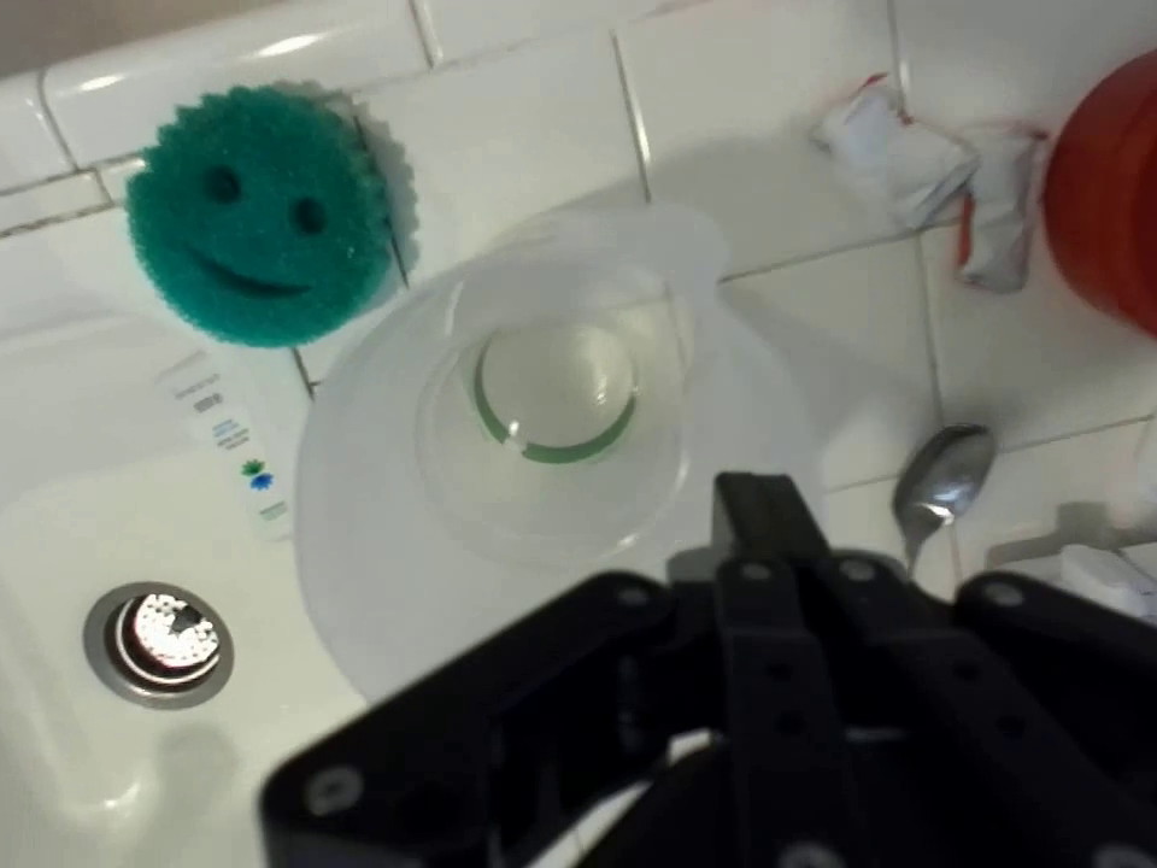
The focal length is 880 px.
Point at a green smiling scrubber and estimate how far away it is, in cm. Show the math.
Location: (257, 209)
Edge pixels: (149, 273), (372, 161)
Size in the image = sqrt((372 - 149)^2 + (273 - 161)^2) = 250 px
Physical size ≈ 9.6 cm
Distance = focal length * physical size / size in the image = 880 * 9.6 / 250 = 33.8 cm
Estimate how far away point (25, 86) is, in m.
0.361
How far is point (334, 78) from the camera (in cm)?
36.0
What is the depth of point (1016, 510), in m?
0.431
